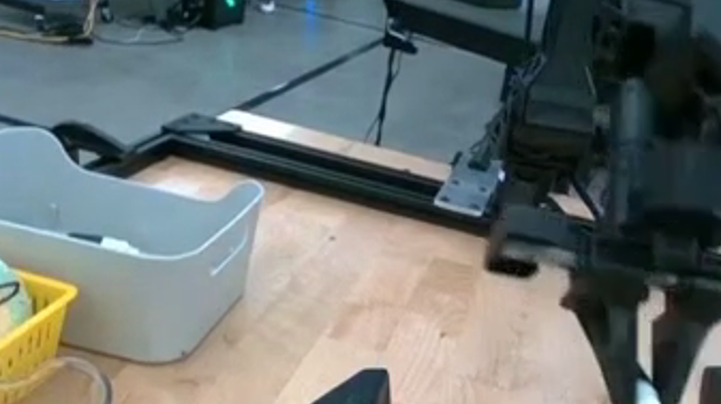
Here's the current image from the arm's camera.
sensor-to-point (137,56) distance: 407 cm
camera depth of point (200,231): 54 cm
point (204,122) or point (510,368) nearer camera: point (510,368)
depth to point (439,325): 53 cm
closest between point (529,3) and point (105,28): point (529,3)
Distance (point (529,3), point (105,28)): 381 cm
